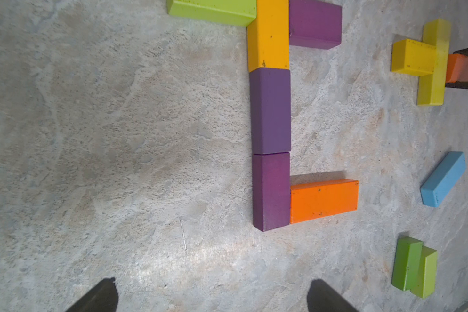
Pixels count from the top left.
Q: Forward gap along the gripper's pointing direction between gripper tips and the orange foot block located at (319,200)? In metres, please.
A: Moving straight along its axis, the tool tip reaches the level of the orange foot block located at (319,200) after 0.096 m.
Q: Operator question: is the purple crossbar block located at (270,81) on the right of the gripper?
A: yes
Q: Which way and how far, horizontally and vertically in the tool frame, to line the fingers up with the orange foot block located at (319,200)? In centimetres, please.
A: To line the gripper up with the orange foot block located at (319,200) in its own frame, it should move 9.4 cm to the right and 2.5 cm down.
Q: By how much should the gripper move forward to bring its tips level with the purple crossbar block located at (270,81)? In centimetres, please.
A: Depth-wise, along the approach, the purple crossbar block located at (270,81) lies in front of the fingers by 10.5 cm.
